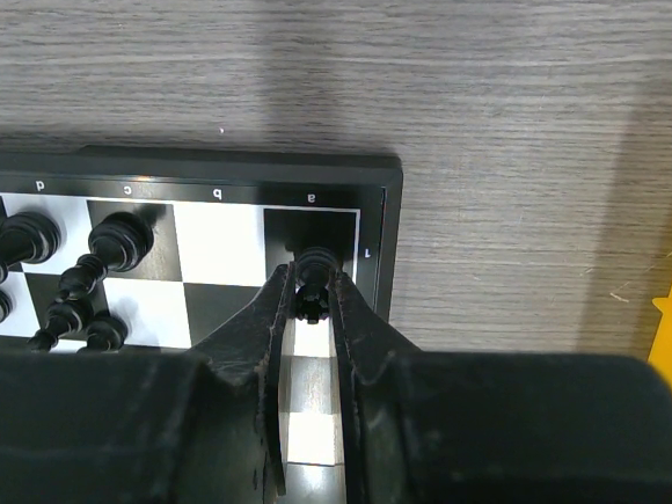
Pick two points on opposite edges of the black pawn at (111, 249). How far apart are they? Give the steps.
Actual size ≈ 3.7 cm
Opposite edges: (58, 292), (145, 223)
Size in the image = √((145 − 58)² + (292 − 223)²) = 111 px
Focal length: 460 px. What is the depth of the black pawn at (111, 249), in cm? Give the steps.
Distance from the camera = focal length × actual size / size in the image = 460 × 3.7 / 111 = 15.3 cm
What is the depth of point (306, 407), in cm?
19.2
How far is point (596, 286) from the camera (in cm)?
17.6
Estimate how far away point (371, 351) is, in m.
0.081
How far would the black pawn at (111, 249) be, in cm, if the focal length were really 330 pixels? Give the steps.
Distance from the camera = focal length × actual size / size in the image = 330 × 3.7 / 111 = 11.0 cm
